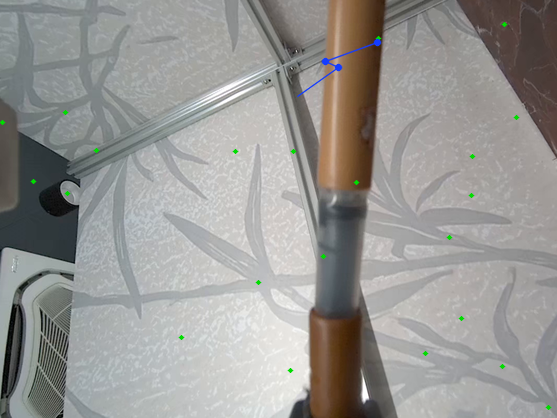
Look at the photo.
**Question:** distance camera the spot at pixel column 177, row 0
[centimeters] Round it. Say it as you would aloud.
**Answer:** Sixty-eight centimetres

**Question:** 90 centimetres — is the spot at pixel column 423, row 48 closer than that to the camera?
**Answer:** Yes

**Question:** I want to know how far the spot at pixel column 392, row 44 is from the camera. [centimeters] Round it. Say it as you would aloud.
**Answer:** Seventy-two centimetres

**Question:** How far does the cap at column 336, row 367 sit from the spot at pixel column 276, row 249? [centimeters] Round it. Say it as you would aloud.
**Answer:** Fifty-eight centimetres

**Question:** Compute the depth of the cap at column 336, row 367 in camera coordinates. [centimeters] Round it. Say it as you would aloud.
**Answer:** Eight centimetres

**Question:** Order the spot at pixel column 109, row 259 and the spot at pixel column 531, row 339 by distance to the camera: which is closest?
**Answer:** The spot at pixel column 531, row 339

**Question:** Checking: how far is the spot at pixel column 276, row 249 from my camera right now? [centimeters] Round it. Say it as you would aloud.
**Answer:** Sixty-six centimetres

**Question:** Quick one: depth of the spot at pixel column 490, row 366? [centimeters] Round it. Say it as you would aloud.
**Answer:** Forty-four centimetres

